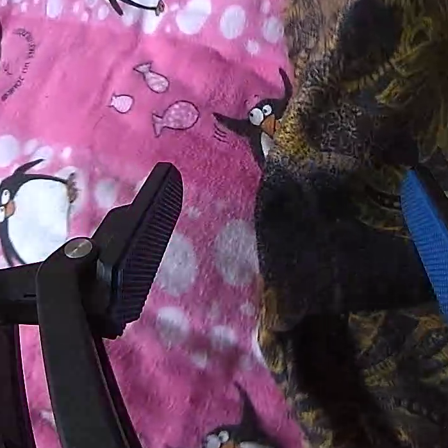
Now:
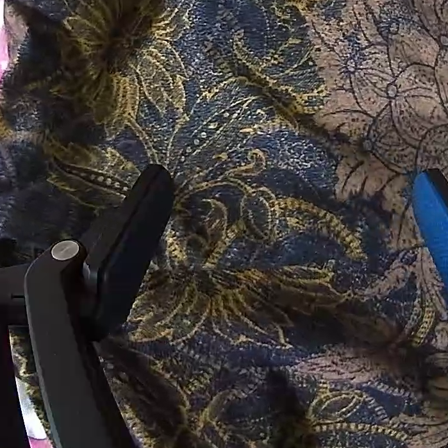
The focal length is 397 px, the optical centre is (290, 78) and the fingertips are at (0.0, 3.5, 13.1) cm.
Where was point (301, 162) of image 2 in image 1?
out of view
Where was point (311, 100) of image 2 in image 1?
out of view
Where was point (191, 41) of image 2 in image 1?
out of view
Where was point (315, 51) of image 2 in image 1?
out of view
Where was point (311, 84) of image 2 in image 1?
out of view
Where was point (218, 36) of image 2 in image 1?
out of view
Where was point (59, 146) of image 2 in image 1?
[372, 169]
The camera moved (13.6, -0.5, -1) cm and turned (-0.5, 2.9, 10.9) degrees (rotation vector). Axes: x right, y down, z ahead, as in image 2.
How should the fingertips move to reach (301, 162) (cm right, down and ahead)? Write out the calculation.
In image 1: out of view, so can't triangulate
Depth by eye ≈ 16.6 cm
Right of the camera = (x − centre x) × depth ÷ focal length = (301 − 290) × 16.6 ÷ 397 = 0.5 cm
Down from the camera = (y − centre y) × depth ÷ focal length = (162 − 78) × 16.6 ÷ 397 = 3.5 cm
Offset = (right, down, depth) − fingertips = (0.5, 3.5, 16.6) − (0.0, 3.5, 13.1) = (0.5, 0.0, 3.5) cm
Between the fingers? no
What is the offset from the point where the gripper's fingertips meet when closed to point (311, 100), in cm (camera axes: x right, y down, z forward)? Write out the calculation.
In image 1: out of view, so can't triangulate
Depth by eye ≈ 17.5 cm
Right of the camera = (x − centre x) × depth ÷ focal length = (311 − 290) × 17.5 ÷ 397 = 0.9 cm
Down from the camera = (y − centre y) × depth ÷ focal length = (100 − 78) × 17.5 ÷ 397 = 1.0 cm
Offset = (right, down, depth) − fingertips = (0.9, 1.0, 17.5) − (0.0, 3.5, 13.1) = (0.9, -2.5, 4.4) cm
Between the fingers? no
